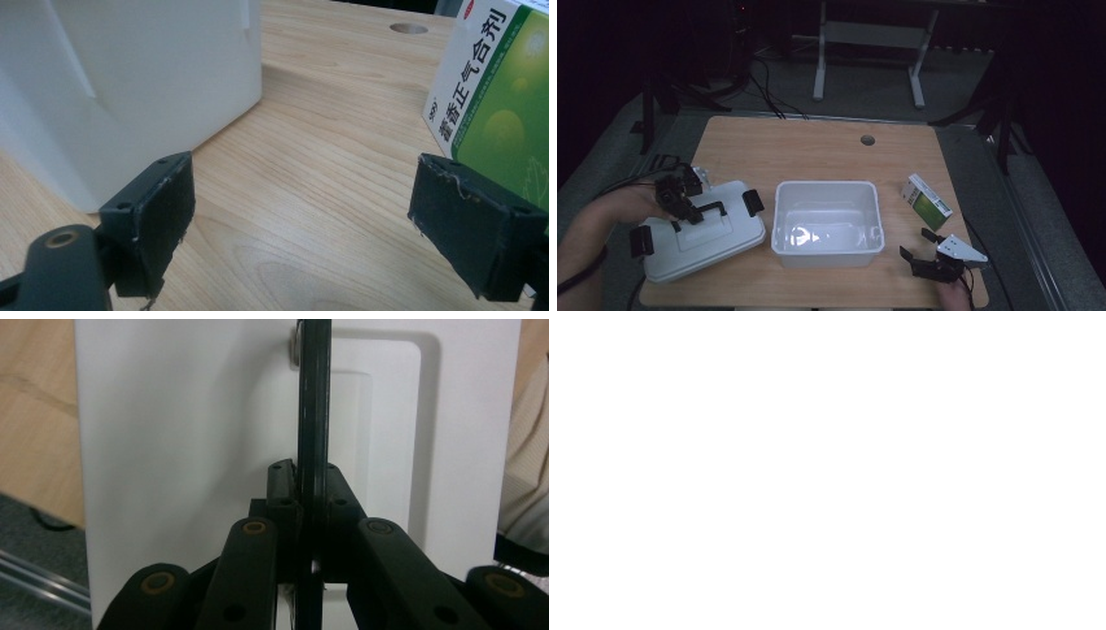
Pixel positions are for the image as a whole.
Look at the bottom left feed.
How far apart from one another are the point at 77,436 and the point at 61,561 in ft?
3.190

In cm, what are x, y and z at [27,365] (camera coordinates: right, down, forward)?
(-17.3, -7.7, 19.5)

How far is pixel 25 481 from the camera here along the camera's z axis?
211 mm

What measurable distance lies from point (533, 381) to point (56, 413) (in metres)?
0.413

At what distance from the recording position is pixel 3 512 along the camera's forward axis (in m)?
0.880

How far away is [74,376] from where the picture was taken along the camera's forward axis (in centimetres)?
19.9

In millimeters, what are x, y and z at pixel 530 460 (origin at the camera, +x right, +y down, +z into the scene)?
(253, -14, 276)

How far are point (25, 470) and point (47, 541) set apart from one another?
928 millimetres

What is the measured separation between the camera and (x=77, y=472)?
0.212 m

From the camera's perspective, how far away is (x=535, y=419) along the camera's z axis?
0.895ft

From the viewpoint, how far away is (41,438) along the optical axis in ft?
0.674

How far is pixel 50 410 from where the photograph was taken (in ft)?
0.662

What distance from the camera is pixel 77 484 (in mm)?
213

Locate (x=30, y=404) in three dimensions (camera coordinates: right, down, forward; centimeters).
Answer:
(-17.5, -5.1, 20.0)

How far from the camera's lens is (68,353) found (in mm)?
196
